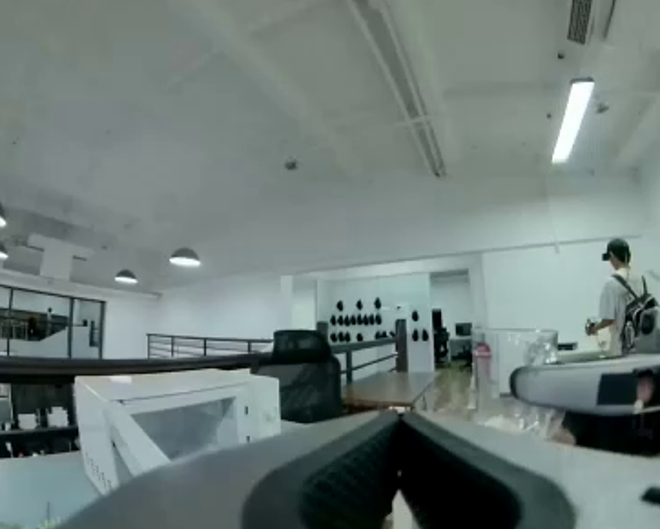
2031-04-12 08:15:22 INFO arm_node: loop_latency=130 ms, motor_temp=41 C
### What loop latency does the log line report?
The log line reports a loop latency of 130 ms.

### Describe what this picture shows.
A gripper's dark jaws are in the foreground of a large white-walled room with a white box-shaped appliance, a black office chair, railings, and a person standing on the right.

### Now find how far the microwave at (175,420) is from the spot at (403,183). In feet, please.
approx. 12.6 ft

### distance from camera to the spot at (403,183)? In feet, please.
approx. 12.6 ft

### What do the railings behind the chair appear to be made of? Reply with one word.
Metal

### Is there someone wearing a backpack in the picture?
Yes, a person on the right is wearing a backpack.

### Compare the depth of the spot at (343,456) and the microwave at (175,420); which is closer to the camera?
the spot at (343,456)

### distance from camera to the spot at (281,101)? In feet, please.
approx. 8.9 ft

